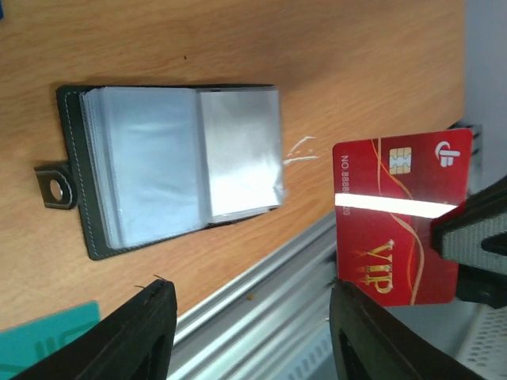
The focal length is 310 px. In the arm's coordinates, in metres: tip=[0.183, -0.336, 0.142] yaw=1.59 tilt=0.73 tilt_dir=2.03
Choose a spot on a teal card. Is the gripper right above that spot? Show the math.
Teal card: at (27, 343)
Spot straight below the gripper: (130, 216)
Offset right in the picture ≈ -0.057 m
Offset up in the picture ≈ -0.071 m
Picture right, in the arm's axes = (cos(yaw), sin(yaw)) = (cos(1.59), sin(1.59)) = (-0.019, 1.000)
Picture up, in the arm's axes = (-sin(yaw), cos(yaw)) = (-1.000, -0.019)
Move = offset right × picture right + offset up × picture up = -0.057 × (-0.019, 1.000) + (-0.071) × (-1.000, -0.019) = (0.072, -0.056) m
New position = tip + move = (0.183, -0.336) + (0.072, -0.056) = (0.255, -0.392) m
Length of the move = √(0.072² + (-0.056)²) = 0.091 m
Lined up (within 0.02 m)? 0.091 ≥ 0.02, so no
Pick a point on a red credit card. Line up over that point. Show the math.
Red credit card: at (398, 182)
Spot straight below the gripper: (130, 216)
Offset right in the picture ≈ 0.073 m
Offset up in the picture ≈ 0.031 m
Picture right, in the arm's axes = (cos(yaw), sin(yaw)) = (cos(1.59), sin(1.59)) = (-0.019, 1.000)
Picture up, in the arm's axes = (-sin(yaw), cos(yaw)) = (-1.000, -0.019)
Move = offset right × picture right + offset up × picture up = 0.073 × (-0.019, 1.000) + 0.031 × (-1.000, -0.019) = (-0.032, 0.072) m
New position = tip + move = (0.183, -0.336) + (-0.032, 0.072) = (0.151, -0.264) m
Length of the move = √((-0.032)² + 0.072²) = 0.079 m
Lined up before moving (within 0.02 m)? 0.079 ≥ 0.02, so no
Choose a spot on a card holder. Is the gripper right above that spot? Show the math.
Card holder: at (169, 162)
Spot straight below the gripper: (130, 216)
Offset right in the picture ≈ 0.026 m
Offset up in the picture ≈ 0.032 m
Picture right, in the arm's axes = (cos(yaw), sin(yaw)) = (cos(1.59), sin(1.59)) = (-0.019, 1.000)
Picture up, in the arm's axes = (-sin(yaw), cos(yaw)) = (-1.000, -0.019)
Move = offset right × picture right + offset up × picture up = 0.026 × (-0.019, 1.000) + 0.032 × (-1.000, -0.019) = (-0.032, 0.025) m
New position = tip + move = (0.183, -0.336) + (-0.032, 0.025) = (0.151, -0.311) m
Length of the move = √((-0.032)² + 0.025²) = 0.041 m
Lined up (within 0.02 m)? 0.041 ≥ 0.02, so no
